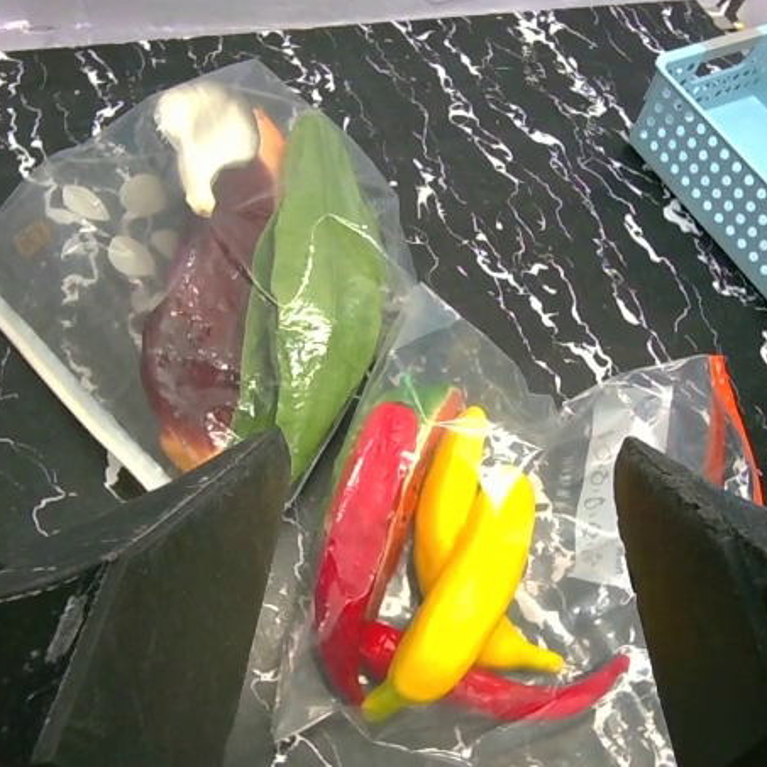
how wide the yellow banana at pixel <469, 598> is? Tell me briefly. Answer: 33 mm or so.
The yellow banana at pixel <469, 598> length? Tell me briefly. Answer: It's 120 mm long.
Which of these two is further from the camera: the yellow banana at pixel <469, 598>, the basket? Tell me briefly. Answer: Farther: the basket
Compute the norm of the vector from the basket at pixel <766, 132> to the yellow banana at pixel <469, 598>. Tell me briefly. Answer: That's roughly 588 mm.
